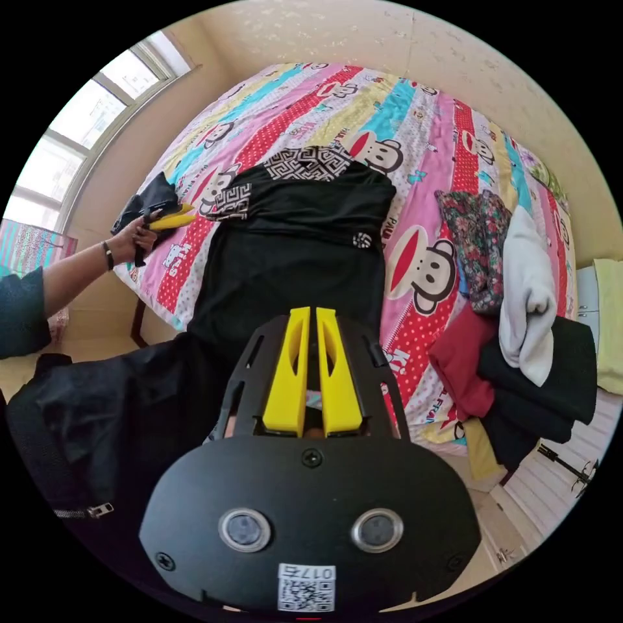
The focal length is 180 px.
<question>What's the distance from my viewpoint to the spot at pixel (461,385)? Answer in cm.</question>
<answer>27.8 cm</answer>
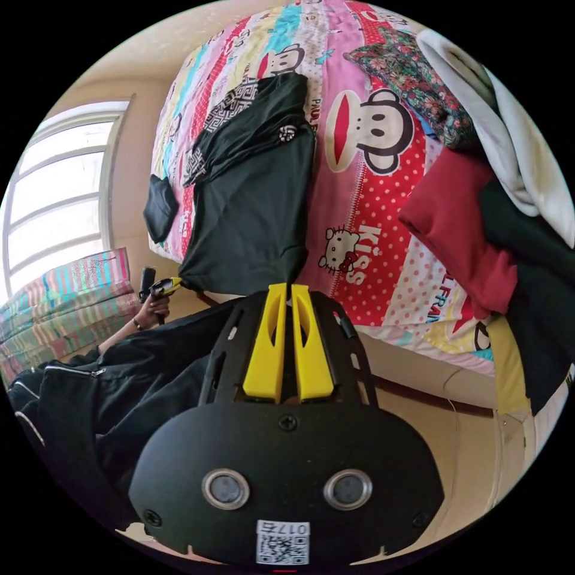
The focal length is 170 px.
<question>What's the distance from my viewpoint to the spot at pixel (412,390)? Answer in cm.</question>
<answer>82.6 cm</answer>
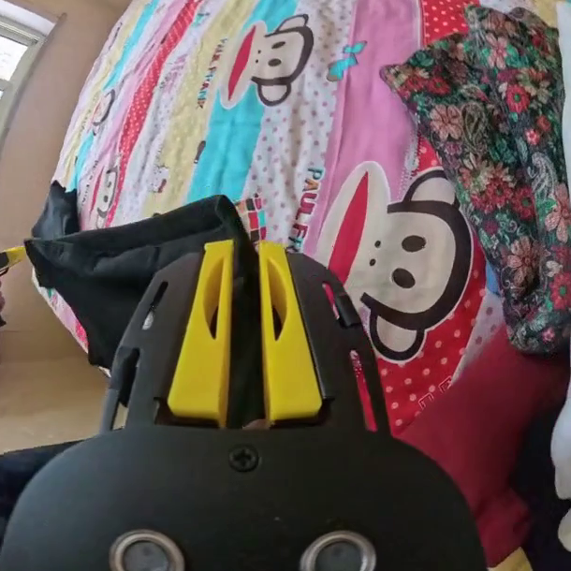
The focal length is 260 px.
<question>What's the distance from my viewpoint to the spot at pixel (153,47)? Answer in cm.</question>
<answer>46.5 cm</answer>
